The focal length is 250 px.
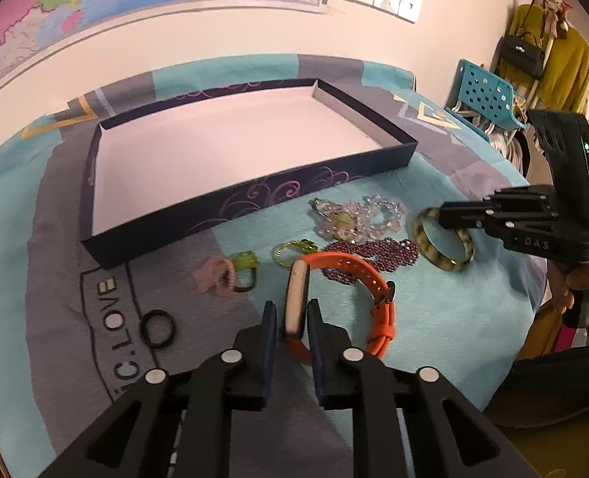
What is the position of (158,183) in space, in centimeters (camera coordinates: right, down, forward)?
(-11.1, -4.7, 17.9)

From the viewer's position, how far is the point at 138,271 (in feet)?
0.443

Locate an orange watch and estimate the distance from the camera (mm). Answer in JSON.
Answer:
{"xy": [382, 307], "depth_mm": 129}

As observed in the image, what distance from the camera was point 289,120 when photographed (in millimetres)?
267

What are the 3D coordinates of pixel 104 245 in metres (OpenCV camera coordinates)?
(-0.112, 0.003, 0.117)

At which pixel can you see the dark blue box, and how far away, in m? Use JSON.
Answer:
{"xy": [245, 202], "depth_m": 0.162}

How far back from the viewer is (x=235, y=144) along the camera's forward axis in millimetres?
223

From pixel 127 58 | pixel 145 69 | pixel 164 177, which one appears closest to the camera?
pixel 164 177

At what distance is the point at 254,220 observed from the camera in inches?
6.76

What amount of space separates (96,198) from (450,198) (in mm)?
336

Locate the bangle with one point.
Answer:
(420, 234)

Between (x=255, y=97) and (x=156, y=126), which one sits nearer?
(x=156, y=126)

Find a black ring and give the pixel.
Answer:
[158, 328]

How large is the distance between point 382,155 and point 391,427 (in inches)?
8.16

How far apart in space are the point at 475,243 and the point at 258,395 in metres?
0.224

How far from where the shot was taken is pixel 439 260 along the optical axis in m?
0.167

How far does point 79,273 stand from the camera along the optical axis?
12.3cm

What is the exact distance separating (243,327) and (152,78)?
14.48 inches

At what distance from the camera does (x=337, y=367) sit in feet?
0.242

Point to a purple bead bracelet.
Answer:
(372, 252)

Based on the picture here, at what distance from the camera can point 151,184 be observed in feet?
0.582

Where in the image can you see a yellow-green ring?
[290,250]

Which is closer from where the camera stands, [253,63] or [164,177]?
[164,177]
